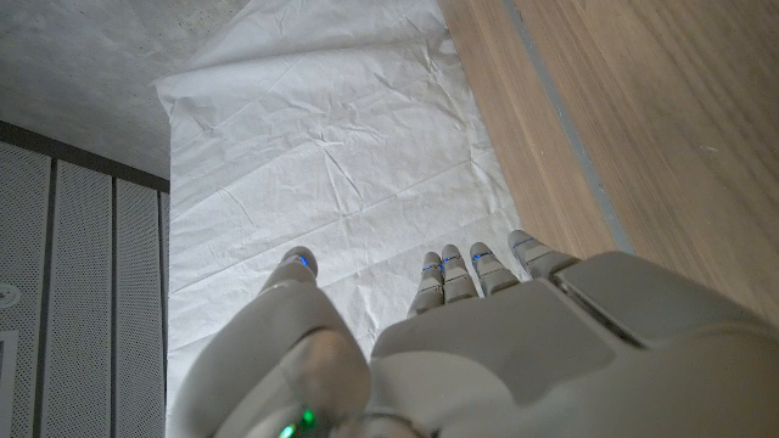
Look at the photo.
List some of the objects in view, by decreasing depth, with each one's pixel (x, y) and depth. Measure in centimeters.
gray perforated metal panel: [139, 408]; 107.2 cm
white wrinkled cloth: [352, 133]; 61.4 cm

